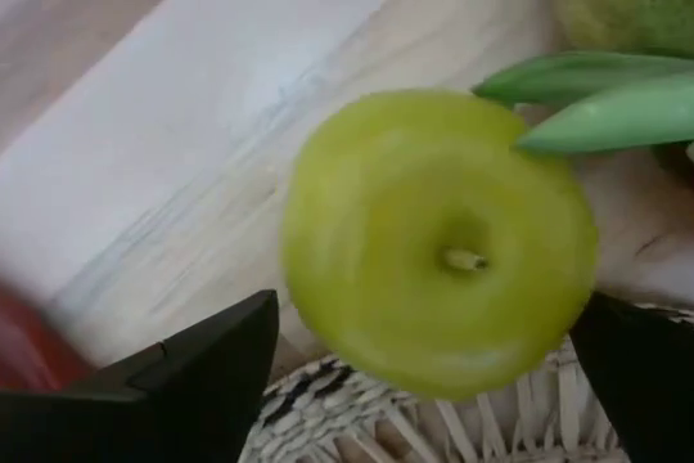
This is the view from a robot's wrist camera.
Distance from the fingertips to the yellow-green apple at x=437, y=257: 3.2 cm.
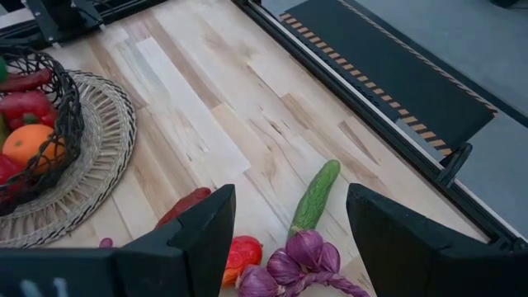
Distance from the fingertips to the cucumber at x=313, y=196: 32.2 cm.
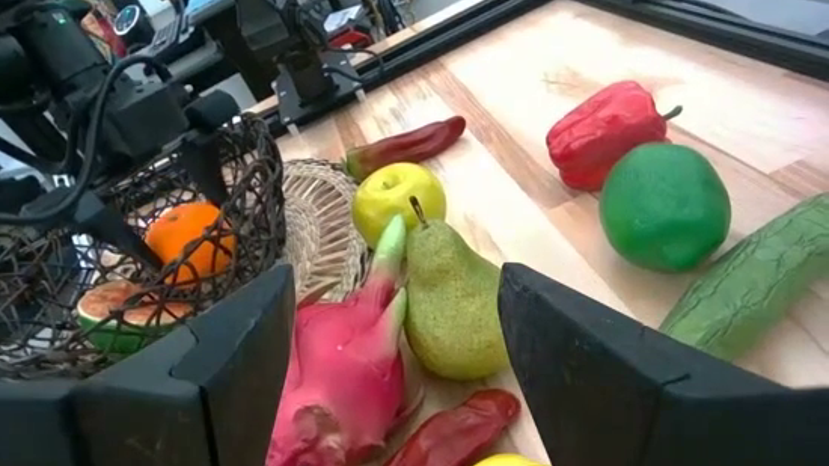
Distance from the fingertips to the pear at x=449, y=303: 17.7 cm.
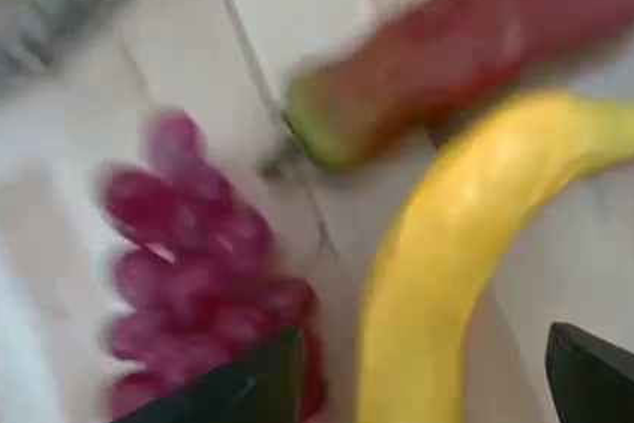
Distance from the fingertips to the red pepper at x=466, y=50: 7.9 cm.
